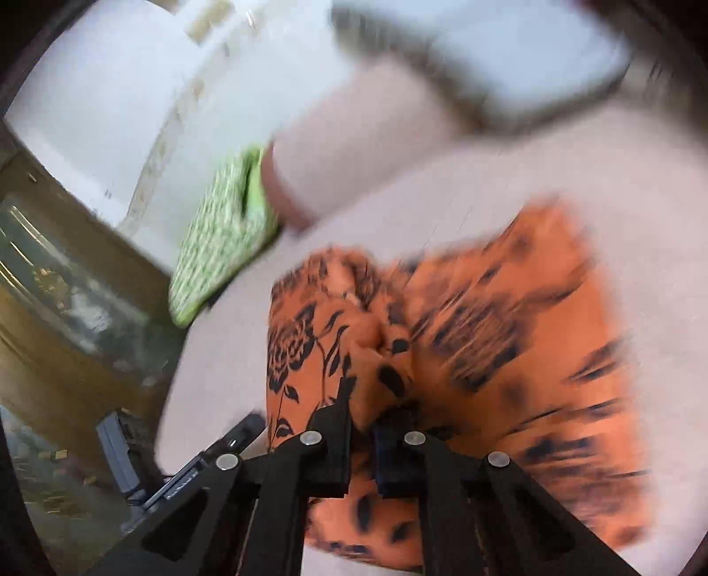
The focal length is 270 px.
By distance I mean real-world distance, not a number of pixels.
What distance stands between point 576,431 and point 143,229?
1539 millimetres

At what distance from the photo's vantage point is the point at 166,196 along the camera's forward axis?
0.860 meters

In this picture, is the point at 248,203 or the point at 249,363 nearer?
the point at 249,363

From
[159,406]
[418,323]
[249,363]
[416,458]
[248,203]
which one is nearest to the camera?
[416,458]

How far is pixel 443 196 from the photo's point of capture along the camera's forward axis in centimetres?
31.4

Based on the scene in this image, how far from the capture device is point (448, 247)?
10.33 inches

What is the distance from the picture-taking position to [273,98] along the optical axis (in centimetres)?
59.4

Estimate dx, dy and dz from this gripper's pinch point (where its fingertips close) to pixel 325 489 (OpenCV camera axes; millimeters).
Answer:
(-10, 15, -63)

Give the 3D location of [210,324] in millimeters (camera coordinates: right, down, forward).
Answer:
(-405, 38, 675)

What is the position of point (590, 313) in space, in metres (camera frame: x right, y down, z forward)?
(0.133, 0.002, 0.114)

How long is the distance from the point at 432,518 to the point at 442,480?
13 mm

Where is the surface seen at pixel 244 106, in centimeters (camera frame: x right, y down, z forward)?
(-34.5, -62.6, 60.5)

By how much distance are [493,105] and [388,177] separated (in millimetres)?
249

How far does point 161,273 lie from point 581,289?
1.455 m

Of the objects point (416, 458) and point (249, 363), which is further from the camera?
point (249, 363)

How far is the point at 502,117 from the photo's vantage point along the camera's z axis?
293mm

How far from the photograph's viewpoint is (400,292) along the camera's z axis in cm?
23.9

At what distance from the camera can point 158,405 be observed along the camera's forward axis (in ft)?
2.896

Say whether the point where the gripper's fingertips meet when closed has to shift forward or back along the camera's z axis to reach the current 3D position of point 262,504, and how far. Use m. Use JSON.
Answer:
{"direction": "back", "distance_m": 0.079}

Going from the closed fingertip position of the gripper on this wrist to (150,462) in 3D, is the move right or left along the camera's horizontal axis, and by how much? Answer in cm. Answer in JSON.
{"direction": "left", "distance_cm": 19.4}

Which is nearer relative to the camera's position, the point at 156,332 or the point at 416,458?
the point at 416,458

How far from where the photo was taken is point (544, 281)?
14.3cm

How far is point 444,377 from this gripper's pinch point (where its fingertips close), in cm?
6.2

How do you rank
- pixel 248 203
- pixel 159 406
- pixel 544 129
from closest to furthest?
pixel 544 129 → pixel 248 203 → pixel 159 406

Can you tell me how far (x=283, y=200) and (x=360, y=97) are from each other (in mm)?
285

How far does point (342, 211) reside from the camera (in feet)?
1.644

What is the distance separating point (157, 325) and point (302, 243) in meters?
0.939
